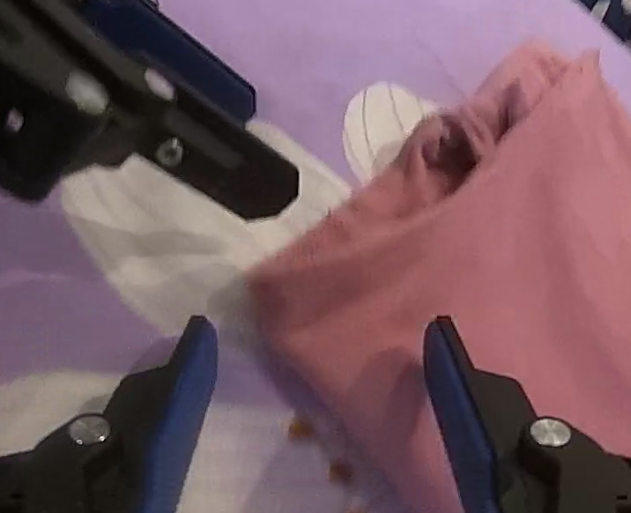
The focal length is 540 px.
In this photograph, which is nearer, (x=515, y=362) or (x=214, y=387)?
(x=214, y=387)

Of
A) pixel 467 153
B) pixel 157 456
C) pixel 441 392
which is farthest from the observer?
pixel 467 153

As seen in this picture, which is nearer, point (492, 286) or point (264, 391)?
point (264, 391)

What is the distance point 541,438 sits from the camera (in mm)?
75

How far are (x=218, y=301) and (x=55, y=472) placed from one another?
69mm

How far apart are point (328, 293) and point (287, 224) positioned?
3.1cm

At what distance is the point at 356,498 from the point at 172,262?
0.235 ft

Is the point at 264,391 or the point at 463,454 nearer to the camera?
the point at 463,454

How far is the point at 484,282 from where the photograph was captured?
0.481 ft

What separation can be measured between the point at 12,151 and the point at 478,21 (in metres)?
0.282

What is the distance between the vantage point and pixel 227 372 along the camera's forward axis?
0.398 ft

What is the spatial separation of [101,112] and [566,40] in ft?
1.163

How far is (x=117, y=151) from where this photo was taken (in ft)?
0.284

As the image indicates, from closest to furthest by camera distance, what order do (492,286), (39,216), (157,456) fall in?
(157,456) → (39,216) → (492,286)

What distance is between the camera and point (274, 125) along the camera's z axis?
170mm

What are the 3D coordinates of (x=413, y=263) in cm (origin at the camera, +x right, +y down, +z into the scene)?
(2.6, 0.2, 14.1)

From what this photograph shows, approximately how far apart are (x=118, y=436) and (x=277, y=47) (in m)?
0.161

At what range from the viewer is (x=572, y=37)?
33.7cm

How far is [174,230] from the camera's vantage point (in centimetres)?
13.6

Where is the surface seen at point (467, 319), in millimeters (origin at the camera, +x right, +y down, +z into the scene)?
(40, 17, 140)

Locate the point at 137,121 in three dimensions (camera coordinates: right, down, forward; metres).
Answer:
(-0.030, -0.022, 0.085)

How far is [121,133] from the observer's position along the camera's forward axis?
0.274 ft

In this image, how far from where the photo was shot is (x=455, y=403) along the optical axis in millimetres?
92
